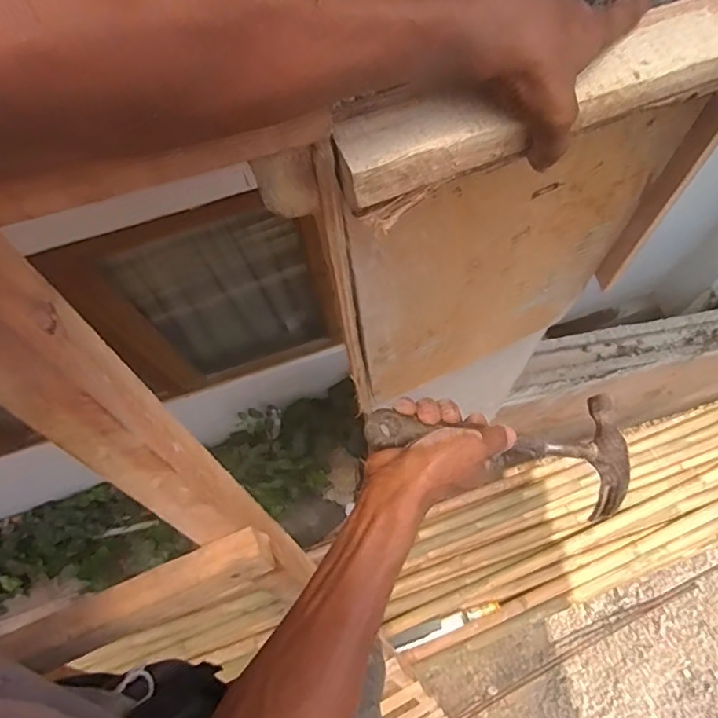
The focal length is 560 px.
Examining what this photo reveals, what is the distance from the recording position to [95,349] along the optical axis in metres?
0.35

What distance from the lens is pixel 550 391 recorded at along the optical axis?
2435 mm

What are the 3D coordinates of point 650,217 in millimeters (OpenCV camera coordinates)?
(299, -144, 550)

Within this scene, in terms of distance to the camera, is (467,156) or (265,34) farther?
(467,156)

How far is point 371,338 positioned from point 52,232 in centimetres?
128.9

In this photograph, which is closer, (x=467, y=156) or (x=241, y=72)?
(x=241, y=72)

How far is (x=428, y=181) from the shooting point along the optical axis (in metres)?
0.33

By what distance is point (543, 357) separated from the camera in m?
2.50

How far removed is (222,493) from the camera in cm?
48.7

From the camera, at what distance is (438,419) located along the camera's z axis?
0.43 m

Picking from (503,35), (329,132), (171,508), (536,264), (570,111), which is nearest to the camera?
(503,35)

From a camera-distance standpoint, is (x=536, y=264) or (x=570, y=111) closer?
(x=570, y=111)

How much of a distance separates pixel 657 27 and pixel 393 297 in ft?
0.96

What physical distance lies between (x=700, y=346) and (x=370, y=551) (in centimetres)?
262.4

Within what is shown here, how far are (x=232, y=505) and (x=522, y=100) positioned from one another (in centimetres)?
39.3

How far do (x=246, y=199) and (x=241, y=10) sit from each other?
150.4cm

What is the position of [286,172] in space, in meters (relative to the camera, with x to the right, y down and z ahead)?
(-0.041, -0.108, 0.326)

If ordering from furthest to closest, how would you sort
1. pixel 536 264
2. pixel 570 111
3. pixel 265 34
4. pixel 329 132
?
pixel 536 264, pixel 329 132, pixel 570 111, pixel 265 34

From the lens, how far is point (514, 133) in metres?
0.32

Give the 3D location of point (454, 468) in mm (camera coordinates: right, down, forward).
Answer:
(69, 78, 394)

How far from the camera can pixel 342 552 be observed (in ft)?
1.24

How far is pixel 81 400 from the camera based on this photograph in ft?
1.03

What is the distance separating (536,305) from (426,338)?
0.16 metres
